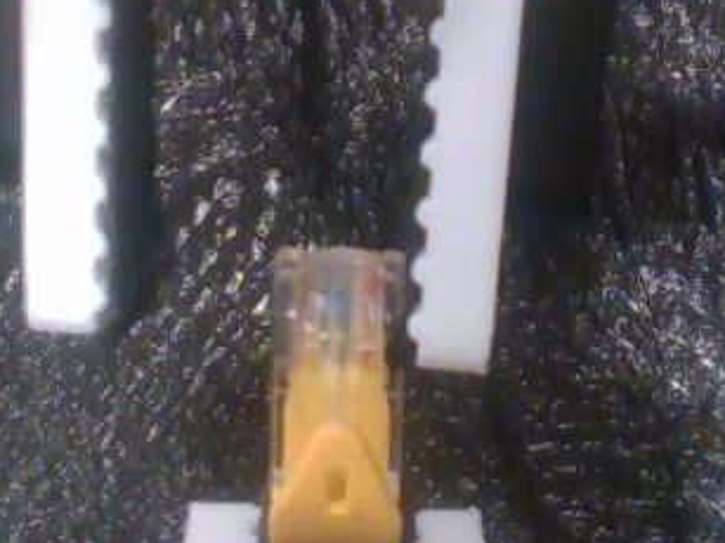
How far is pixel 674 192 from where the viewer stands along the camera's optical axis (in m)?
0.360

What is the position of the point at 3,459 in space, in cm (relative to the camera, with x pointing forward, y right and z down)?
(37.9, -9.4, 4.9)

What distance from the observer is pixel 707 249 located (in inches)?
14.10

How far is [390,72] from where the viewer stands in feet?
1.223

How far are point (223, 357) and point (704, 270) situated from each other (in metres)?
0.124

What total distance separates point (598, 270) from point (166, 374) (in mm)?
114

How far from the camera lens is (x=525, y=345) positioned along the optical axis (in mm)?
362

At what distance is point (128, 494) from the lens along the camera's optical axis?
37.2 cm

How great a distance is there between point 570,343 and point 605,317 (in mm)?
11

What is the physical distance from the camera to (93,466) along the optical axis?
37.4 cm

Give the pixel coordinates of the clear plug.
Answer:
[336, 303]

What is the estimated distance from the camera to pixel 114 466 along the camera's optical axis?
0.373 metres

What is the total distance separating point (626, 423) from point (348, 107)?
107 millimetres

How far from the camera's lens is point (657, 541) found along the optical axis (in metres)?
0.353

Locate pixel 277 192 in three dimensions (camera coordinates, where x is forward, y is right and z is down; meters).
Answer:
(0.374, -0.022, -0.021)
